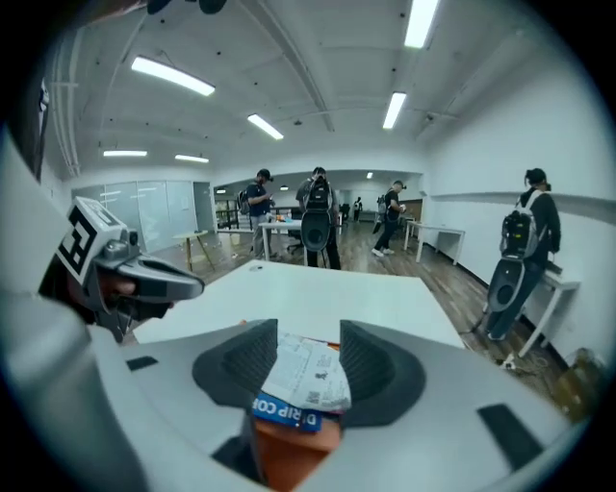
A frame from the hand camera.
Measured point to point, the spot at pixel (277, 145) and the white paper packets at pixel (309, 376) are five hundred forty-one centimetres apart.
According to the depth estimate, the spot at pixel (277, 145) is four hundred eight centimetres from the camera.
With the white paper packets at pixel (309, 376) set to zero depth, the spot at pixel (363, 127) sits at three hundred eight centimetres.
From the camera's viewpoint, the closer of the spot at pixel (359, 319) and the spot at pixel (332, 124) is the spot at pixel (359, 319).
